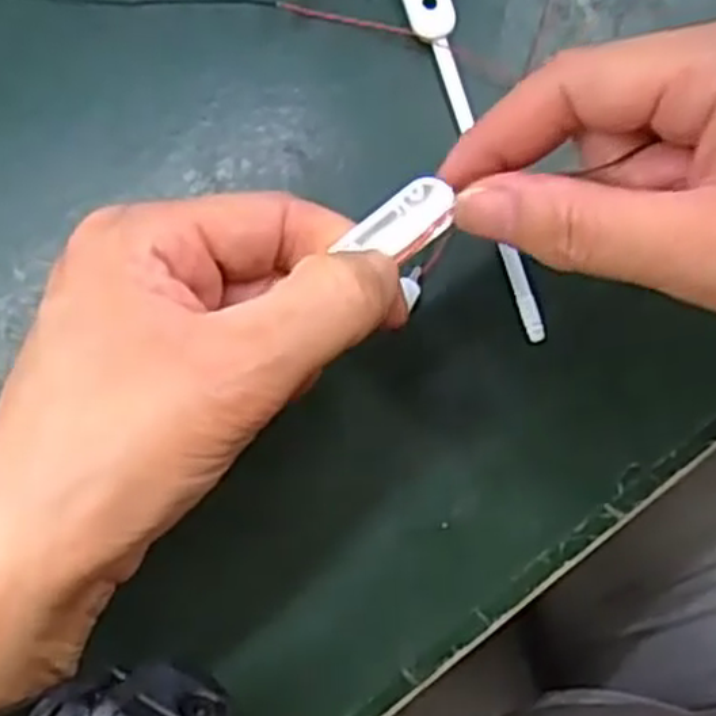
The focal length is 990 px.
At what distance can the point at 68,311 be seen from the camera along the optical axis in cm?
22.5

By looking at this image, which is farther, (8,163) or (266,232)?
(8,163)

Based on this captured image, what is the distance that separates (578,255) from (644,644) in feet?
0.935

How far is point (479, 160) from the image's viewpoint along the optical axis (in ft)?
0.804

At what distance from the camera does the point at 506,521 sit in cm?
30.5

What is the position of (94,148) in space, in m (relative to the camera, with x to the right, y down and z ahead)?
(-0.083, -0.066, 0.313)

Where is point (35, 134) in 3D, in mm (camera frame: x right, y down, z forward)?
(-101, -70, 312)

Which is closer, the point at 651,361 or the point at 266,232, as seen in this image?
the point at 266,232

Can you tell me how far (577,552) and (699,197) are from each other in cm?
12.8

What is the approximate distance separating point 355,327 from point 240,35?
14.0cm

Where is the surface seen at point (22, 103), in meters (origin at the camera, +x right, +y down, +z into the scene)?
(-0.106, -0.080, 0.313)

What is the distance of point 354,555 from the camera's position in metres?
0.302

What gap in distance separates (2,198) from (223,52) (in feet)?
0.274

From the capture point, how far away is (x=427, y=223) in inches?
9.76

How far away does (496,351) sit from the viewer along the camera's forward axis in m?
0.309

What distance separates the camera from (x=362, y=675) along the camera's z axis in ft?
0.980

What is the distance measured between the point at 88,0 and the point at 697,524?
13.29 inches

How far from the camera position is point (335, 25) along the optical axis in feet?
1.046

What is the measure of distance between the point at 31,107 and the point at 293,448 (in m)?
0.136

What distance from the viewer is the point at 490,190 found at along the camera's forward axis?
0.237 m

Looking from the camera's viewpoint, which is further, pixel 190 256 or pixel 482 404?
pixel 482 404
